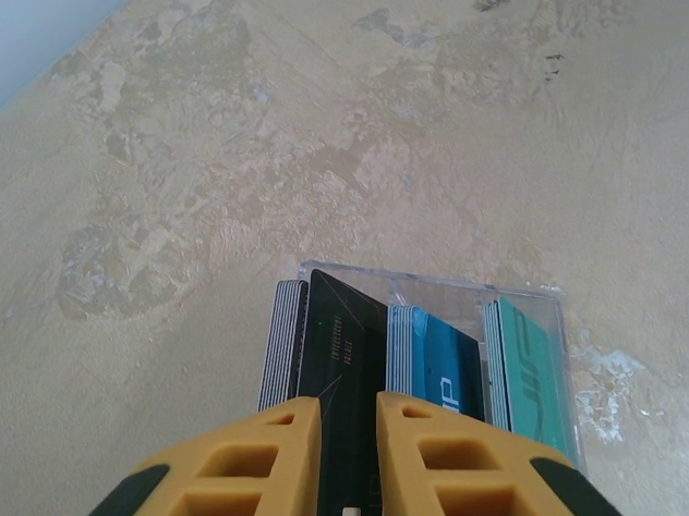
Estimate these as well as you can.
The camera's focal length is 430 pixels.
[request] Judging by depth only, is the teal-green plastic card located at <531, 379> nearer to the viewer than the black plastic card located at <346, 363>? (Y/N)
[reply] N.
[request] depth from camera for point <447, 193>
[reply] 24.5 cm.
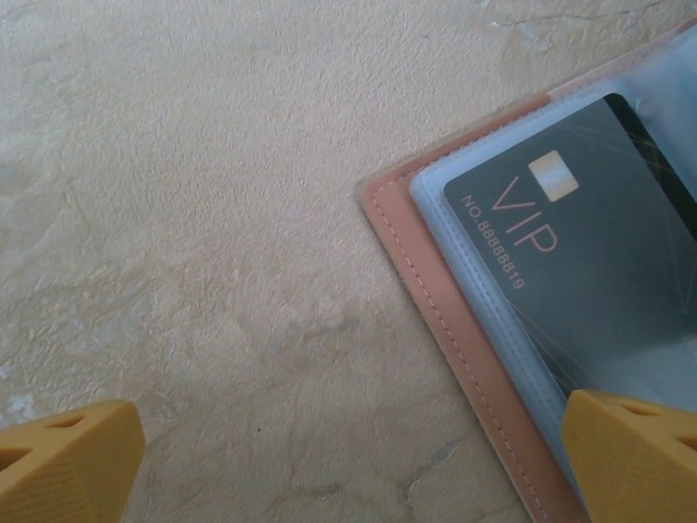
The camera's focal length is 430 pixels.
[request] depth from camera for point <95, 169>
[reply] 11.6 cm.
